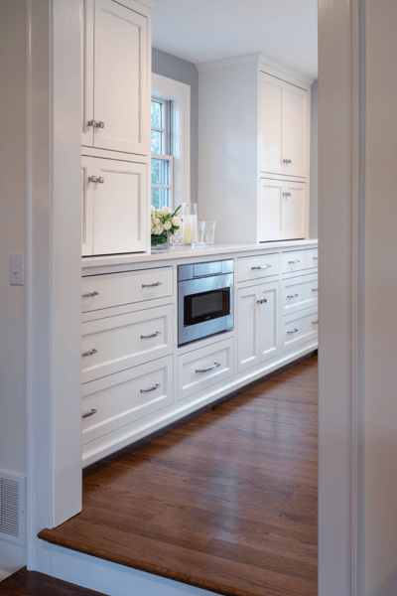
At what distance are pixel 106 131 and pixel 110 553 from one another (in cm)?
192

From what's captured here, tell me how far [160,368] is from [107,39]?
166 cm

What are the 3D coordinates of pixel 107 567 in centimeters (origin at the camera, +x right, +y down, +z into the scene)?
(-31, 92, 201)

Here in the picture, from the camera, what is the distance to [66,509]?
219cm

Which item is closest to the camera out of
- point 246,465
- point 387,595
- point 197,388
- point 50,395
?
point 387,595

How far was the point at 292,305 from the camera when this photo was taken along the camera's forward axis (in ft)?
15.5

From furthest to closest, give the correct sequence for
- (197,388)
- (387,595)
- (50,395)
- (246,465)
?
(197,388) → (246,465) → (50,395) → (387,595)

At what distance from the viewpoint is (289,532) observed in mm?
2145

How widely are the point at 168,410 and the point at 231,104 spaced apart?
2.54m

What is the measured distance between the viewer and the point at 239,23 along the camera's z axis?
12.2 ft

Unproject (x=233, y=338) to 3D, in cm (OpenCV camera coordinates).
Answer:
(23, 26, 386)

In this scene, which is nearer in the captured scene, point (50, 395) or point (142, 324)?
point (50, 395)

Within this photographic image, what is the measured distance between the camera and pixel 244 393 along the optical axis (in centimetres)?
403

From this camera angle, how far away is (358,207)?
1.40 metres

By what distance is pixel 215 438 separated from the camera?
316cm

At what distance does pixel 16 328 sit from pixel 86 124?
3.76ft

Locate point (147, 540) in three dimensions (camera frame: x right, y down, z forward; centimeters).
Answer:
(-18, 86, 209)

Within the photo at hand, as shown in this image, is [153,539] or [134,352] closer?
[153,539]

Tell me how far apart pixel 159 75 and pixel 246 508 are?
3025 mm

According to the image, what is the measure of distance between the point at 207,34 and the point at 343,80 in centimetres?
280

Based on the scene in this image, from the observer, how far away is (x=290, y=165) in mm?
4992

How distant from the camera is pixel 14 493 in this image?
85.2 inches
